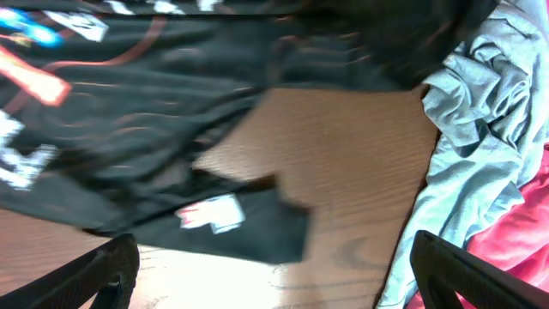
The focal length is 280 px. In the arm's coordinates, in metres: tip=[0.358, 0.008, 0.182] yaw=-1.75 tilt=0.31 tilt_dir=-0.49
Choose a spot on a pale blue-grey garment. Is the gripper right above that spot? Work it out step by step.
Pale blue-grey garment: at (486, 98)
Going straight down, the gripper lands at: (254, 161)
Error right in the picture ≈ 0.219 m
Error up in the picture ≈ 0.063 m
Picture right, in the arm's axes = (cos(yaw), sin(yaw)) = (cos(-1.75), sin(-1.75)) = (-0.178, -0.984)
Picture up, in the arm's axes = (-sin(yaw), cos(yaw)) = (0.984, -0.178)
Move = error right * picture right + error up * picture up = 0.219 * (-0.178, -0.984) + 0.063 * (0.984, -0.178) = (0.023, -0.227) m
Goal = tip + move = (0.358, 0.008) + (0.023, -0.227) = (0.381, -0.219) m
Length of the move = sqrt(0.023^2 + (-0.227)^2) = 0.228 m
Lined up (within 0.02 m)? 0.228 >= 0.02, so no
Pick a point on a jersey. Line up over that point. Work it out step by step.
Jersey: at (135, 76)
Going straight down, the gripper lands at: (254, 161)
Error right in the picture ≈ -0.111 m
Error up in the picture ≈ 0.082 m
Picture right, in the arm's axes = (cos(yaw), sin(yaw)) = (cos(-1.75), sin(-1.75)) = (-0.178, -0.984)
Picture up, in the arm's axes = (-sin(yaw), cos(yaw)) = (0.984, -0.178)
Move = error right * picture right + error up * picture up = -0.111 * (-0.178, -0.984) + 0.082 * (0.984, -0.178) = (0.100, 0.095) m
Goal = tip + move = (0.358, 0.008) + (0.100, 0.095) = (0.458, 0.103) m
Length of the move = sqrt(0.100^2 + 0.095^2) = 0.138 m
Already lined up (within 0.02 m)? 0.138 >= 0.02, so no
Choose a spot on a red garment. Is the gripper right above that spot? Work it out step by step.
Red garment: at (511, 245)
Going straight down, the gripper lands at: (254, 161)
Error right in the picture ≈ 0.277 m
Error up in the picture ≈ -0.092 m
Picture right, in the arm's axes = (cos(yaw), sin(yaw)) = (cos(-1.75), sin(-1.75)) = (-0.178, -0.984)
Picture up, in the arm's axes = (-sin(yaw), cos(yaw)) = (0.984, -0.178)
Move = error right * picture right + error up * picture up = 0.277 * (-0.178, -0.984) + (-0.092) * (0.984, -0.178) = (-0.140, -0.256) m
Goal = tip + move = (0.358, 0.008) + (-0.140, -0.256) = (0.218, -0.248) m
Length of the move = sqrt((-0.140)^2 + (-0.256)^2) = 0.292 m
Lined up (within 0.02 m)? 0.292 >= 0.02, so no
